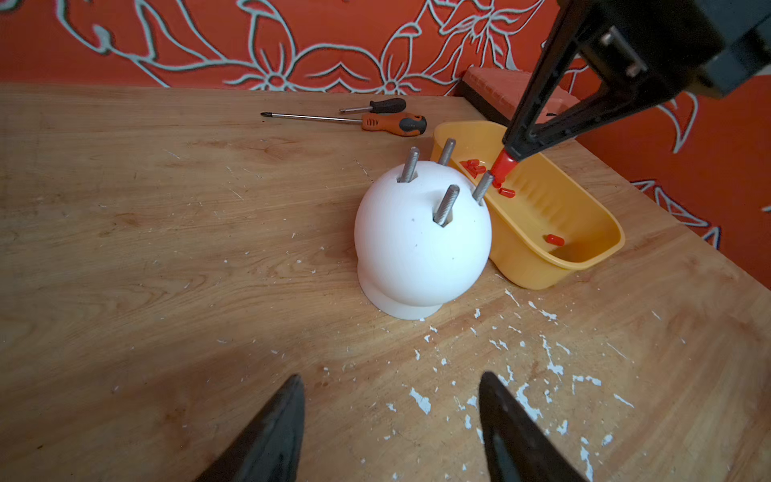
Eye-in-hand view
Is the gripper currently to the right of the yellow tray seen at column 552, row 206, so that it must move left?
no
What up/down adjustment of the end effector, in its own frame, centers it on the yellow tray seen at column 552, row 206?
56 mm down.
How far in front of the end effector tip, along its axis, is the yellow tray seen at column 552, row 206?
302 mm forward.
